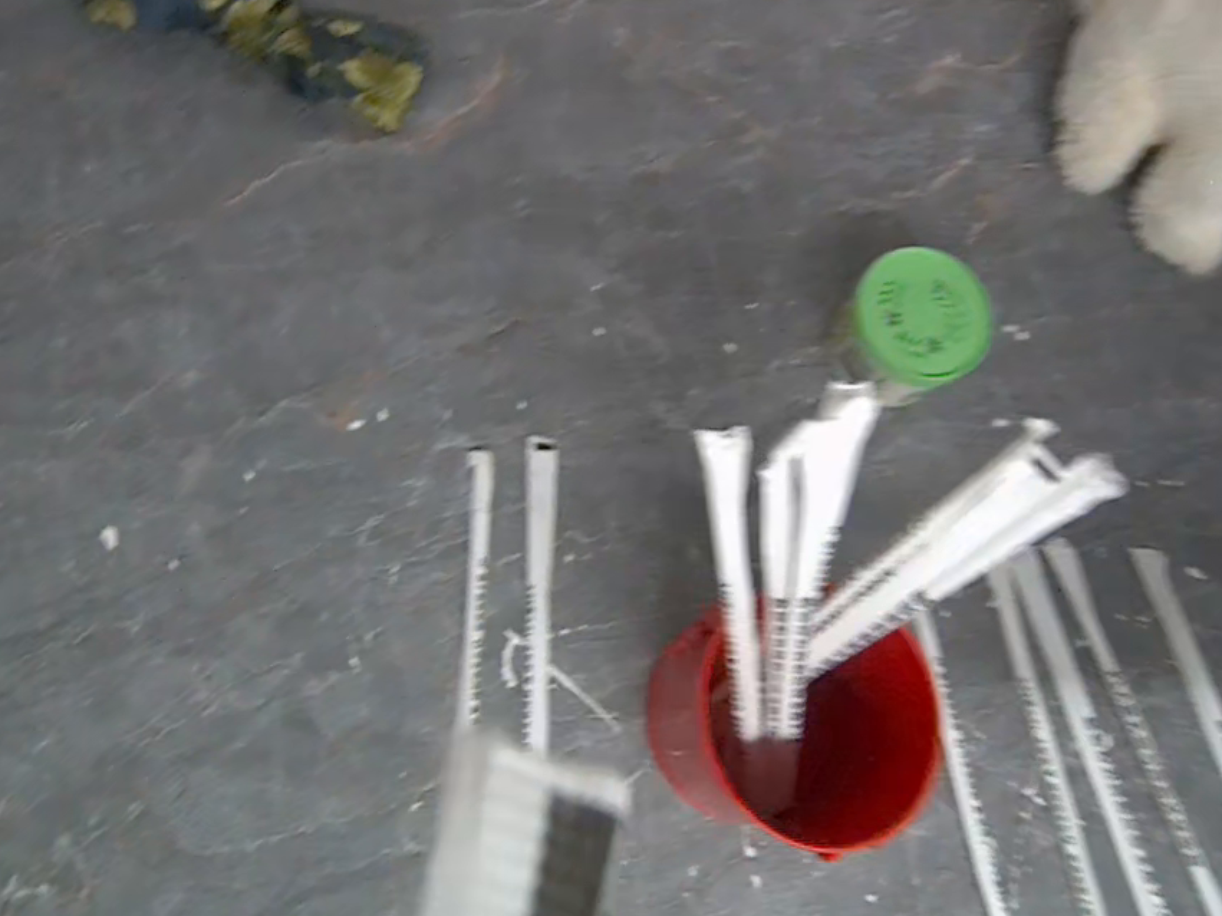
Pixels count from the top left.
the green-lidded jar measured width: 7.6 cm
